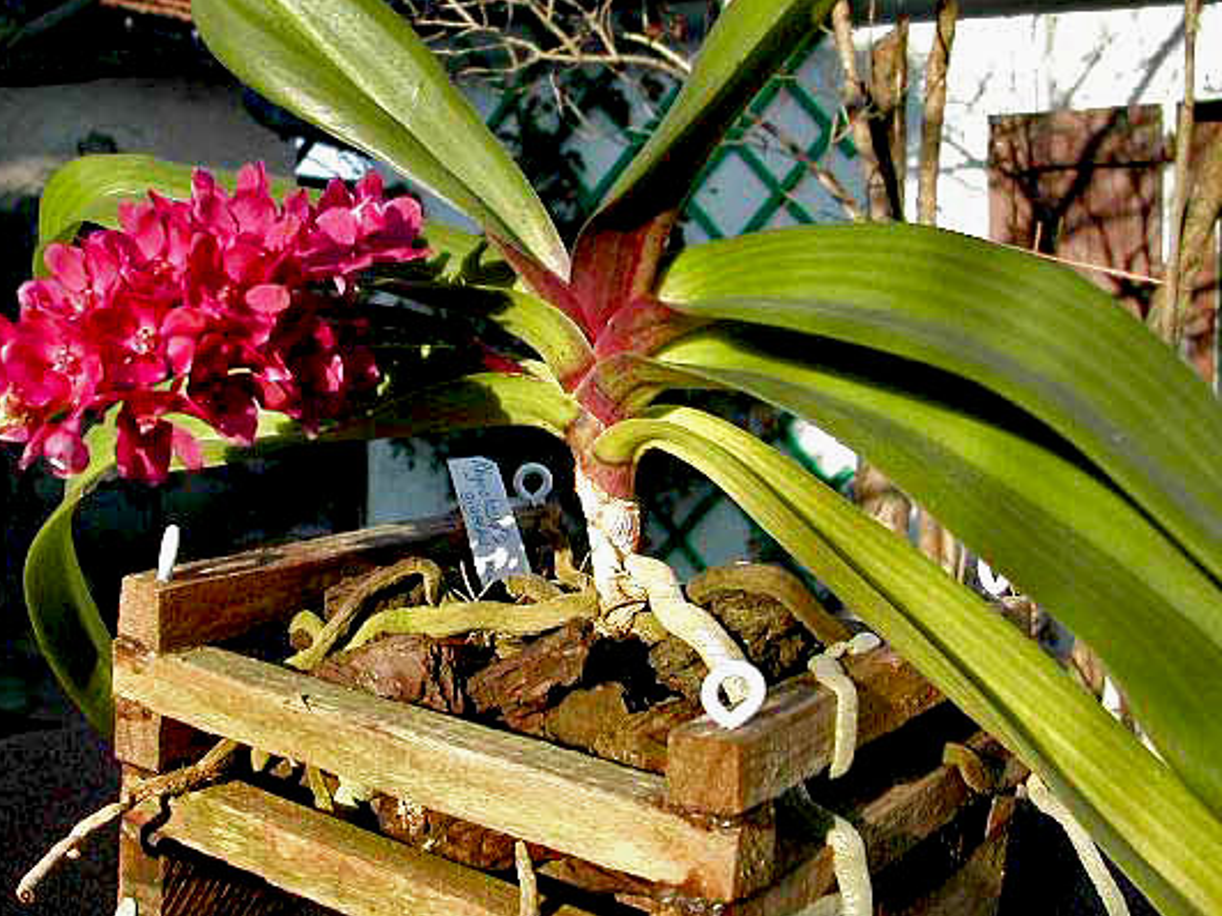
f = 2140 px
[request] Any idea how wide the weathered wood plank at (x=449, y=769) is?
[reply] Approx. 2.5 cm.
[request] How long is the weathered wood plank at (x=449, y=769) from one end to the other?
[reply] Approx. 18.8 cm.
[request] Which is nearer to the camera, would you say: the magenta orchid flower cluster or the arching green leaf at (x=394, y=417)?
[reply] The magenta orchid flower cluster.
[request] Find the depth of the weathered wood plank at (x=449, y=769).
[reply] Approx. 59.0 cm.
